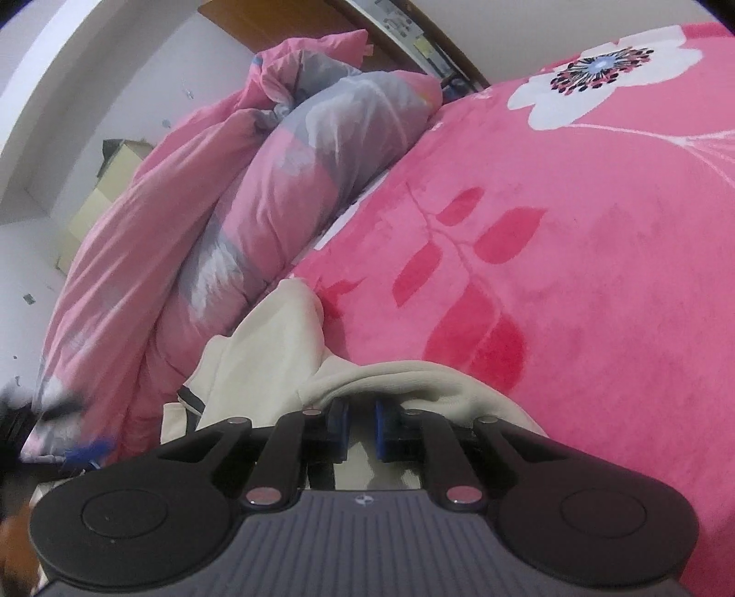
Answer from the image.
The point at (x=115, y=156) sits 153.9 cm from the camera.
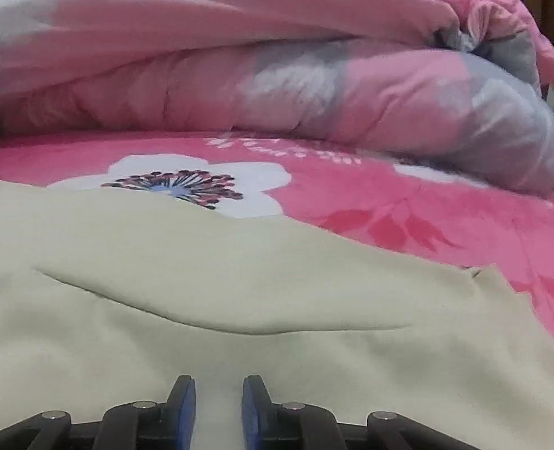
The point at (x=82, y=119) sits 57.9 cm from the camera.
